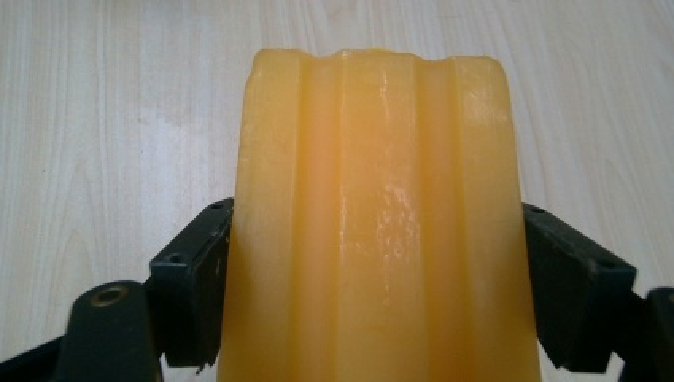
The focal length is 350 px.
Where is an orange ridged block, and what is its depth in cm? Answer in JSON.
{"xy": [380, 295], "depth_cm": 7.2}
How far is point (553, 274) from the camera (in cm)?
7.0
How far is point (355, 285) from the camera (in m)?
0.07
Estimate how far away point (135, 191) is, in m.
0.22
